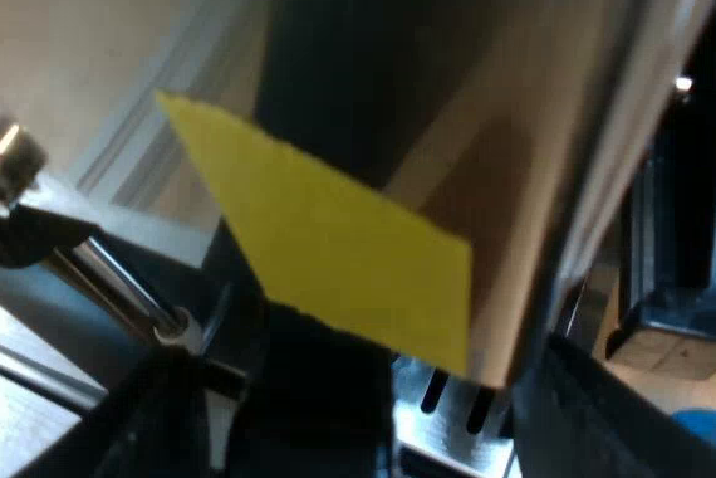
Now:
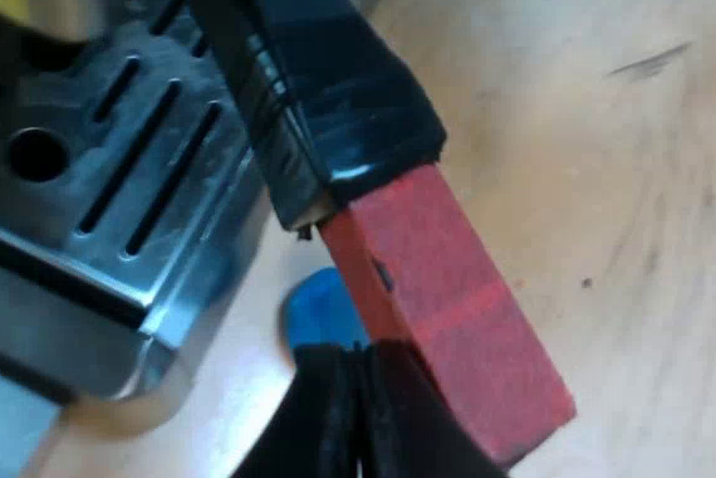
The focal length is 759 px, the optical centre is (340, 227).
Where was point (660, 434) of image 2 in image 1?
out of view
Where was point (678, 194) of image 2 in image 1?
out of view
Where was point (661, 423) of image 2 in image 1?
out of view
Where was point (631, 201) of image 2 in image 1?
out of view
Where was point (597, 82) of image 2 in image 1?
out of view
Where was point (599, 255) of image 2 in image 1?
out of view
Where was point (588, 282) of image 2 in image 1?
out of view
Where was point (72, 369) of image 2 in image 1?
out of view
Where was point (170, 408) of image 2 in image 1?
out of view
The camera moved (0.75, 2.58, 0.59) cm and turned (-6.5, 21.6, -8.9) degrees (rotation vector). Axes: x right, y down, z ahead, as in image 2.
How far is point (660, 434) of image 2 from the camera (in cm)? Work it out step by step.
Same point in image 1: out of view, so can't triangulate
Depth by eye ~ 34.7 cm
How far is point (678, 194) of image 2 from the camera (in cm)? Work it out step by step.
Same point in image 1: out of view, so can't triangulate
Depth by eye ~ 40.0 cm
